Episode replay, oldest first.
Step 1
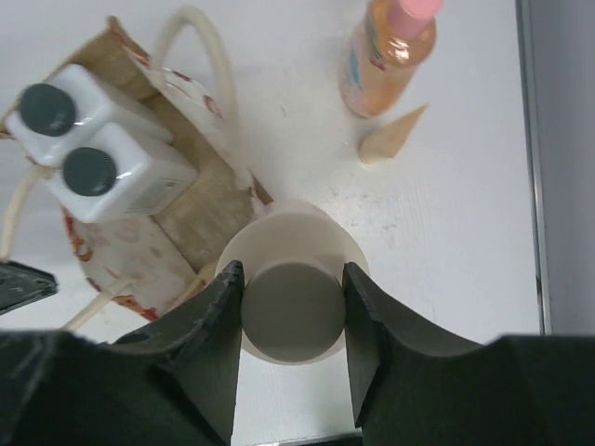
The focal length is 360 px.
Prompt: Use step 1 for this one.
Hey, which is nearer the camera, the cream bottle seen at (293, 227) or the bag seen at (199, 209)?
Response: cream bottle

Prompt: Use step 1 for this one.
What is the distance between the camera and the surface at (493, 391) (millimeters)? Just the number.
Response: 43

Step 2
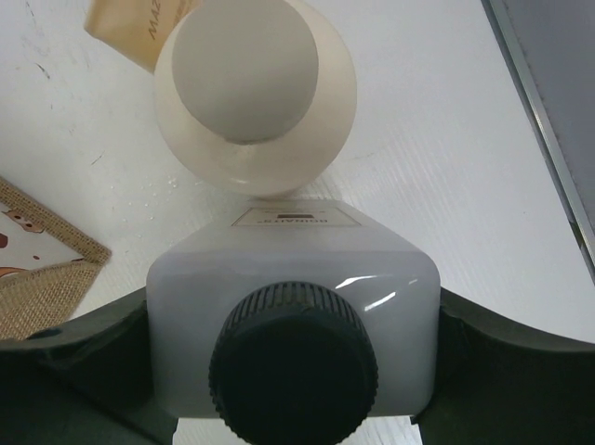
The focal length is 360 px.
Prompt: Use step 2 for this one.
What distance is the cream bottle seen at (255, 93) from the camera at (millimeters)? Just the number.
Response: 95

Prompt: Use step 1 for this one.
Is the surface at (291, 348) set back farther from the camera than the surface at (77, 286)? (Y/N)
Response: N

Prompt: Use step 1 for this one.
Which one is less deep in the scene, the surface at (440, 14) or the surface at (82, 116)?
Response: surface at (82, 116)

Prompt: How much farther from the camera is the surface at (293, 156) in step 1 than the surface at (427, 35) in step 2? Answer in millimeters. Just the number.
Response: 191

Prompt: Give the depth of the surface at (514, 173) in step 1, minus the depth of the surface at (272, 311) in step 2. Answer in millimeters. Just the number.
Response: 372

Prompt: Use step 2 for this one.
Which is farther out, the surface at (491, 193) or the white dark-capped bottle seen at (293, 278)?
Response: surface at (491, 193)

